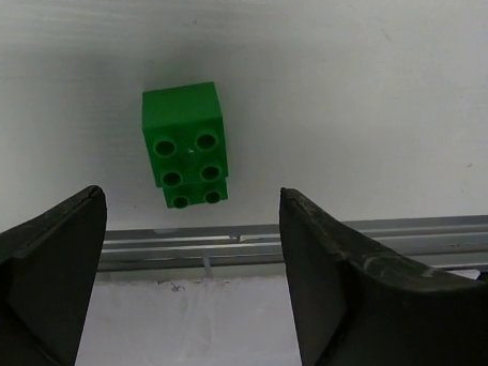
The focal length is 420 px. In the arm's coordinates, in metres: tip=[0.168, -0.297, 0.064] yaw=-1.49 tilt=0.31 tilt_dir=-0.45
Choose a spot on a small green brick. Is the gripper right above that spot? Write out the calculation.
Small green brick: pixel (182, 116)
Where the gripper would land: (183, 154)
Offset right in the picture: about 0.000 m
Offset up in the picture: about 0.015 m
Picture right, in the arm's axes = (cos(yaw), sin(yaw)) = (cos(-1.49), sin(-1.49)) = (0.081, -0.997)
Picture up, in the arm's axes = (-sin(yaw), cos(yaw)) = (0.997, 0.081)
Move = offset right * picture right + offset up * picture up = 0.000 * (0.081, -0.997) + 0.015 * (0.997, 0.081) = (0.015, 0.001) m
Target = tip + move = (0.168, -0.297) + (0.015, 0.001) = (0.183, -0.296) m
Length of the move = sqrt(0.015^2 + 0.001^2) = 0.015 m
Lined up (within 0.02 m)? 0.015 < 0.02, so yes
